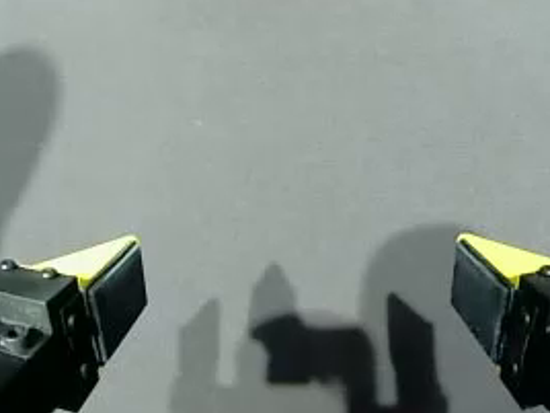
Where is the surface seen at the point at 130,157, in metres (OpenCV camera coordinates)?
(-0.089, -0.027, 0.259)

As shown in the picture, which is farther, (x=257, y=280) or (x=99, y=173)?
(x=99, y=173)

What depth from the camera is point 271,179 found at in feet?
0.790

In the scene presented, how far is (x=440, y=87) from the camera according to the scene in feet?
0.774

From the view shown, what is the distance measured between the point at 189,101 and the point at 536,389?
24.0 cm

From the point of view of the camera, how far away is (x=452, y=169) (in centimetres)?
22.3

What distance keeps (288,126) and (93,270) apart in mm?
167

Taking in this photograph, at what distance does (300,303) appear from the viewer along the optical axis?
0.221 m

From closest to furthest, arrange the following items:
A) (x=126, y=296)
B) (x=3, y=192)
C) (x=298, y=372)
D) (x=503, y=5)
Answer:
(x=126, y=296) < (x=298, y=372) < (x=503, y=5) < (x=3, y=192)

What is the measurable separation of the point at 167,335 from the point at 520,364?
0.610 ft

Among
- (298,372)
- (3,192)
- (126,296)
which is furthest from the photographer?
(3,192)

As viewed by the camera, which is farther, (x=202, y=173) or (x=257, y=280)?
(x=202, y=173)

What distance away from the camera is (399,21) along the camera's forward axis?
0.827 feet

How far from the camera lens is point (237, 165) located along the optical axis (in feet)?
0.809

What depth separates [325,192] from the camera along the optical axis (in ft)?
0.767

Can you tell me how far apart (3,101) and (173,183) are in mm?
174

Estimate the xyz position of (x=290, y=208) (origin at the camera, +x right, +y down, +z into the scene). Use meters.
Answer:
(0.008, 0.001, 0.235)

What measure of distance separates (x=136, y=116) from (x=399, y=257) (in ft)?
0.590

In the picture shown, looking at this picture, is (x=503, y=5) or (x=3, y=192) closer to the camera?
(x=503, y=5)

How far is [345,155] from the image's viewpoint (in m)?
0.237

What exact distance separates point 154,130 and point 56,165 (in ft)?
0.251

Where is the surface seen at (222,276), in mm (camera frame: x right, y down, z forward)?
(-28, 38, 231)

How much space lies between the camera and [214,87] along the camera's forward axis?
262mm
